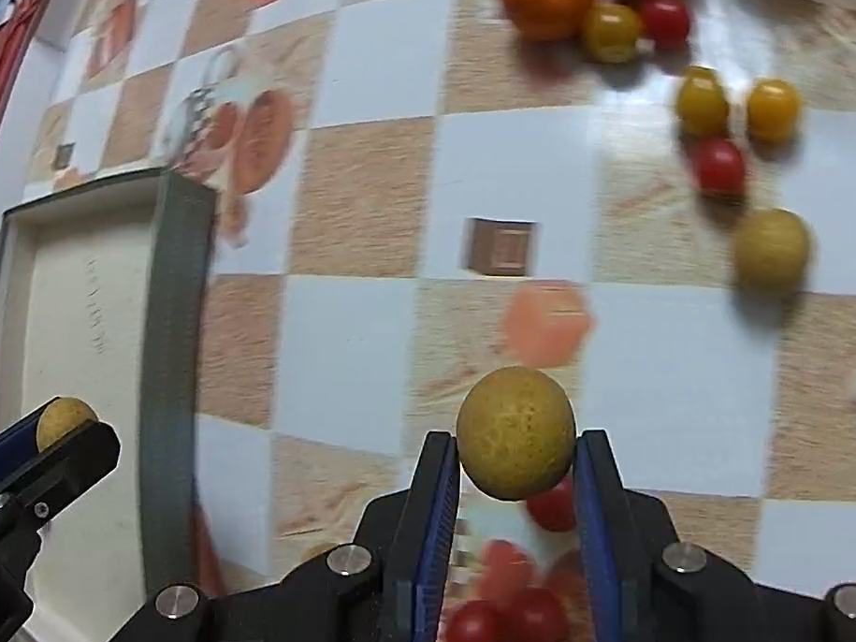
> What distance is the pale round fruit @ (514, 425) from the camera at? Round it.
~11 centimeters
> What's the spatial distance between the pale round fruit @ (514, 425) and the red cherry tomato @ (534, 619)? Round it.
~9 centimeters
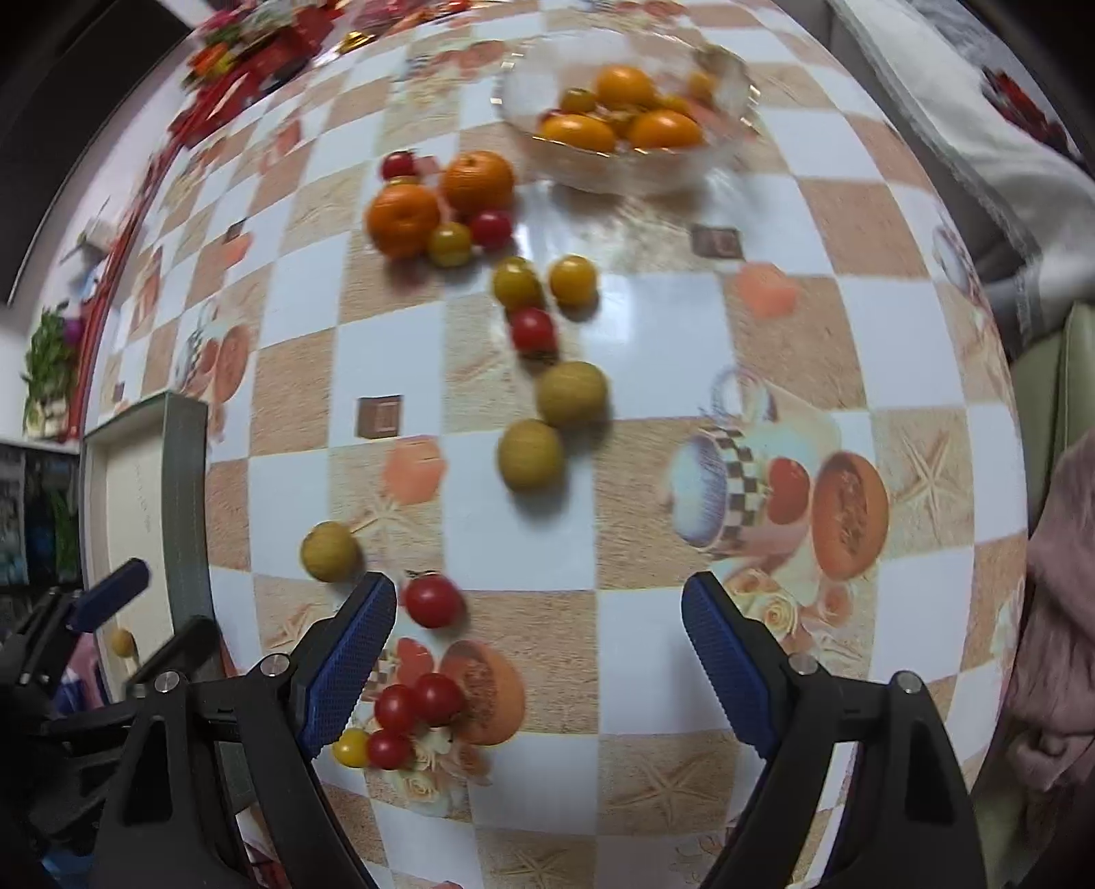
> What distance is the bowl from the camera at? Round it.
~14 centimeters
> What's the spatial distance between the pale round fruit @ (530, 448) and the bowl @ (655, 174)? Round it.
~12 centimeters
